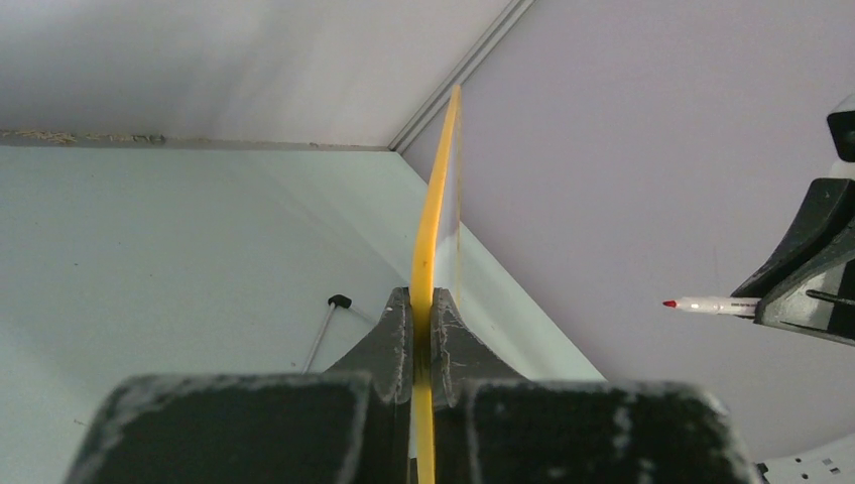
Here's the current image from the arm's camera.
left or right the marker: right
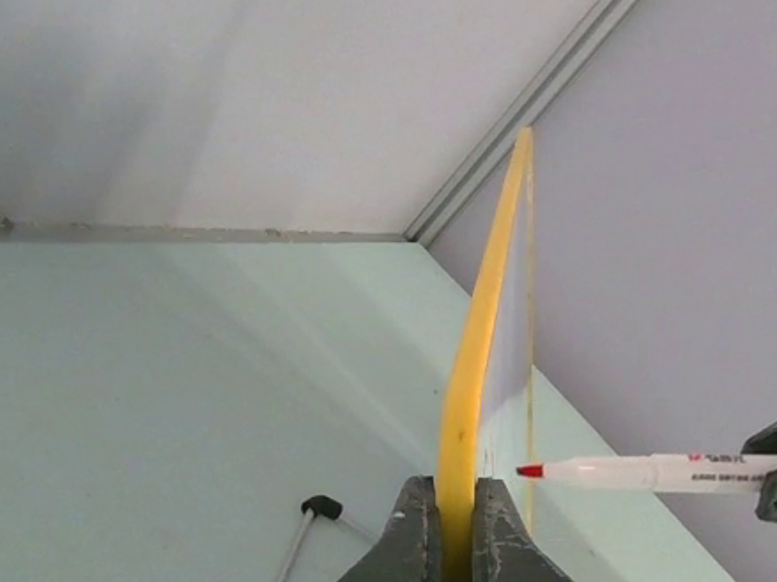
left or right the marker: right
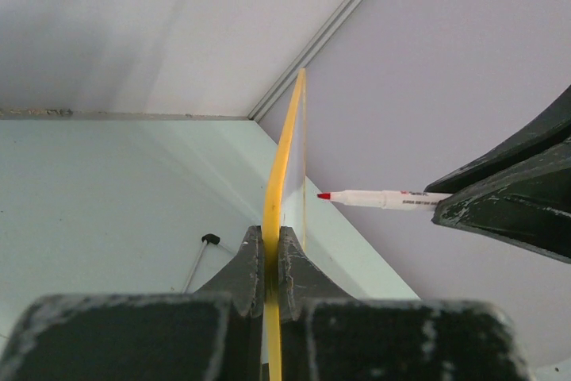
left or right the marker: right
